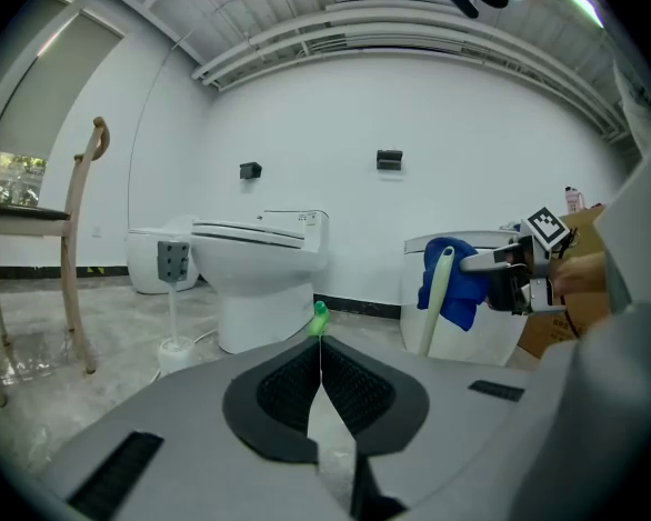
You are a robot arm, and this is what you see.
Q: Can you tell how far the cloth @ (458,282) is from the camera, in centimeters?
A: In this image, the depth of the cloth @ (458,282) is roughly 23.6 centimeters.
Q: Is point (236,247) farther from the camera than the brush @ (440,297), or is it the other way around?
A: Of point (236,247) and the brush @ (440,297), the one sitting further away is point (236,247).
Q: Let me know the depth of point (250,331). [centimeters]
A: The distance between the lens and point (250,331) is 53.8 centimeters.
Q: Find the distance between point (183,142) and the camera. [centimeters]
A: The z-distance from the camera to point (183,142) is 132.9 centimeters.
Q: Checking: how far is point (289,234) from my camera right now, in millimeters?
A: The camera sees point (289,234) at a depth of 546 millimeters.
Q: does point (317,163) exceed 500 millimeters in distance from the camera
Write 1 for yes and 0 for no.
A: 1
